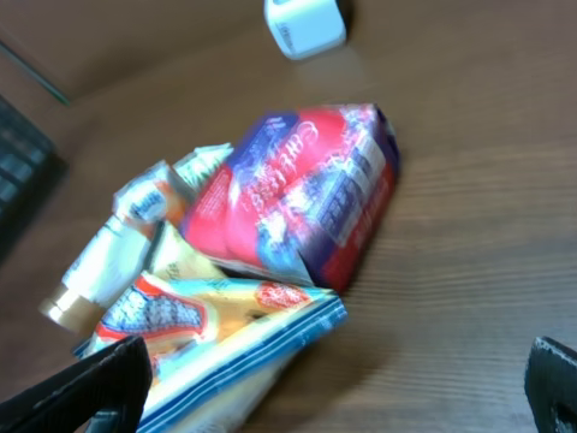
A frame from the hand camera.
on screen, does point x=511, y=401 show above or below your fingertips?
Point x=511, y=401 appears below the fingertips in the shot.

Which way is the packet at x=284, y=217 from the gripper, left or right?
left

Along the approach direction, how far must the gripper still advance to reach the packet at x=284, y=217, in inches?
5.5 inches ahead.

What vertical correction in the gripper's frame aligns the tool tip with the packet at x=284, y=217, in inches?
Go 1.1 inches down.

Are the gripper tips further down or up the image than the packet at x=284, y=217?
In the image, the gripper tips appear further down.

